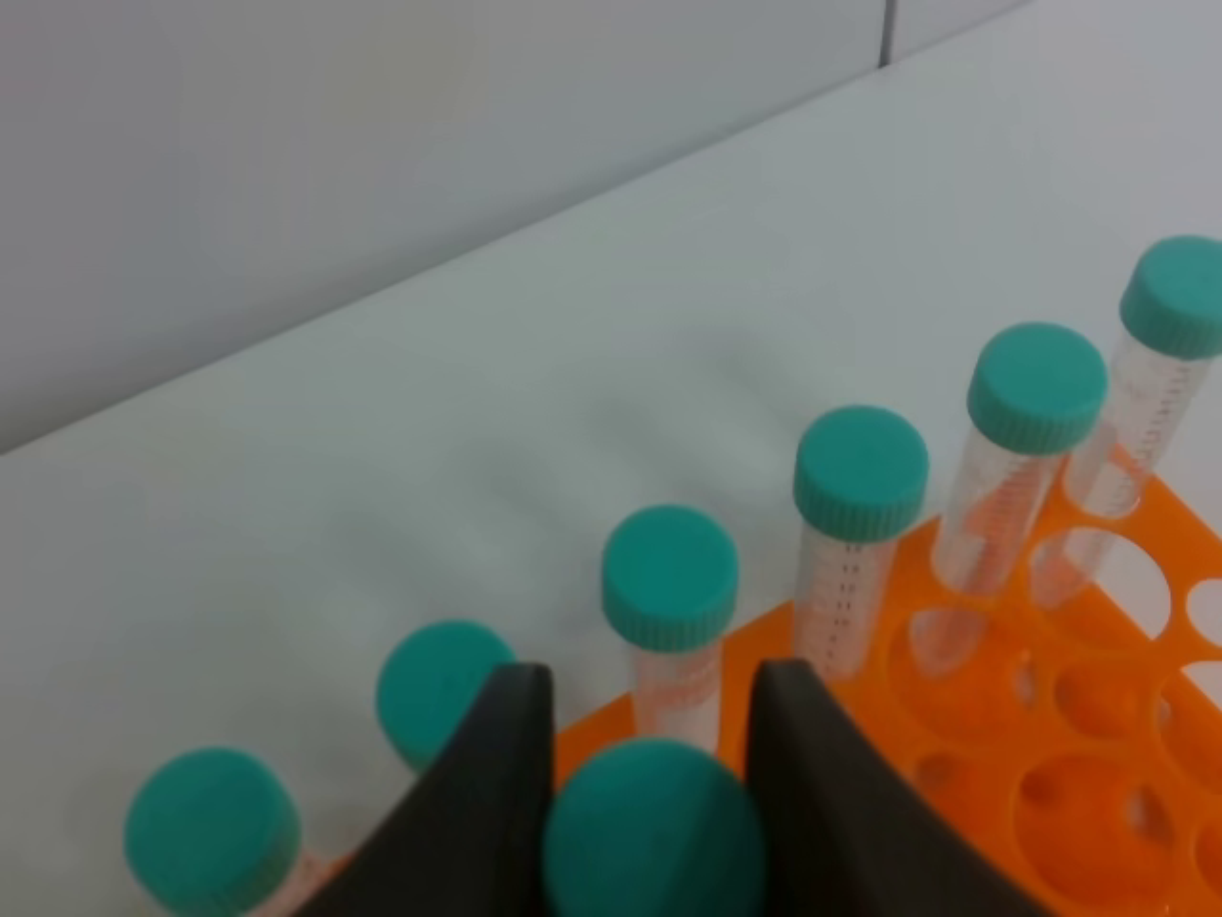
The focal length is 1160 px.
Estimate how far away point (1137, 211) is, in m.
0.41
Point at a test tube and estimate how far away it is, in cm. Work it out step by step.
Location: (669, 558)
Endpoints: (607, 617), (722, 631)
Apparent size = √((722 - 607)² + (631 - 617)²) = 116 px
True size ≈ 1.7 cm
Depth = focal length × true size / apparent size = 1160 × 1.7 / 116 = 17.0 cm
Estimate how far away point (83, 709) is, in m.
0.31
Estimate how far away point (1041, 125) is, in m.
0.44
